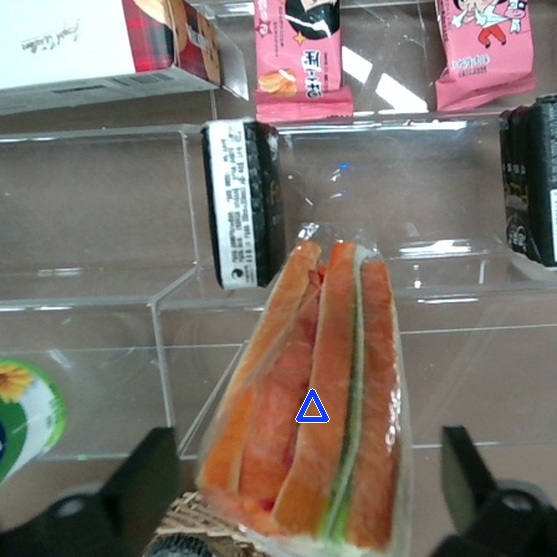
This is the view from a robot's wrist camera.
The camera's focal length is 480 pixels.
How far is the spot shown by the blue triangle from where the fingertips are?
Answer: 0.025 meters.
